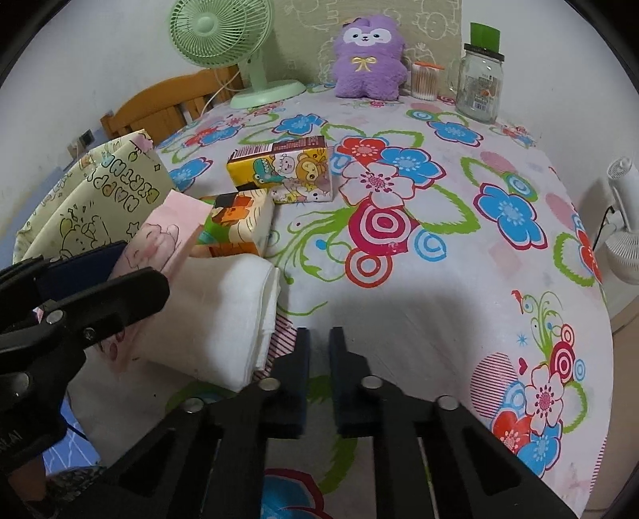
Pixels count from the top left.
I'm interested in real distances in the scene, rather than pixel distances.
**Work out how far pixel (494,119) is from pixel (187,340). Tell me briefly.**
roughly 51.3 cm

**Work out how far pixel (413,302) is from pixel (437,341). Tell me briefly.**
roughly 2.7 cm

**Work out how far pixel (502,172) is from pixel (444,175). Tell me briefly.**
roughly 8.9 cm

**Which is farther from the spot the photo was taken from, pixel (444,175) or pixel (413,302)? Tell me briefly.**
pixel (444,175)

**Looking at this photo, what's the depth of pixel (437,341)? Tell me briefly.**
Maybe 11.9 cm.

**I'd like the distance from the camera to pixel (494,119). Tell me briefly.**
28.1 cm.

